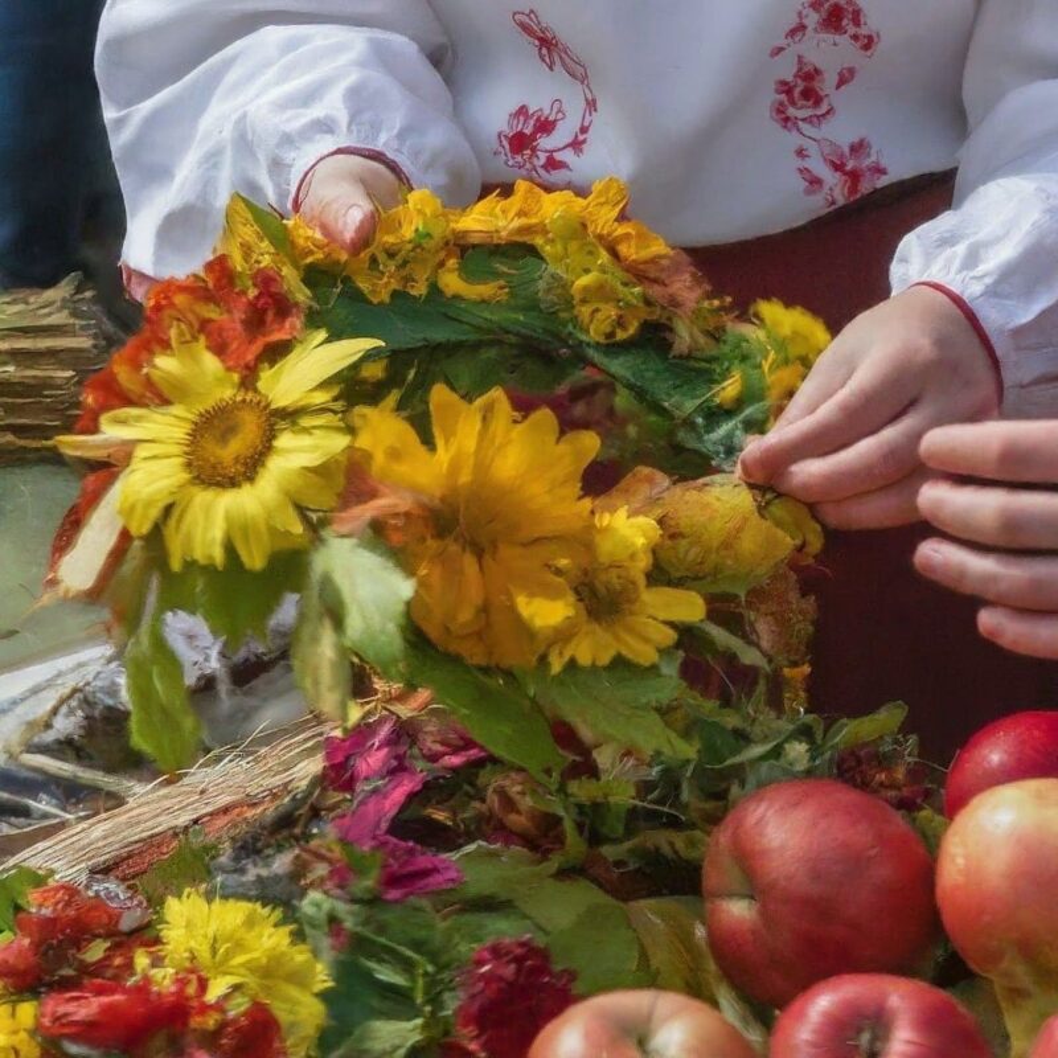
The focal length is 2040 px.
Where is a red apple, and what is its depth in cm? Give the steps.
Location: (816, 890)
Opposite edges: (708, 901), (933, 877)
Apparent size = sqrt((933 - 708)**2 + (901 - 877)**2) = 226 px
True size ~ 7.4 cm
Depth = focal length * true size / apparent size = 2040 * 7.4 / 226 = 66.8 cm
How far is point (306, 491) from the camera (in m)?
0.633
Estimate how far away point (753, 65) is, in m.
0.964
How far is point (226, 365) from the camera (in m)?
0.661
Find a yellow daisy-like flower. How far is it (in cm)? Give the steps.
Location: (232, 452)
Opposite edges: (121, 513), (377, 344)
Apparent size = sqrt((377 - 121)**2 + (513 - 344)**2) = 307 px
True size ~ 9.6 cm
Depth = focal length * true size / apparent size = 2040 * 9.6 / 307 = 63.8 cm
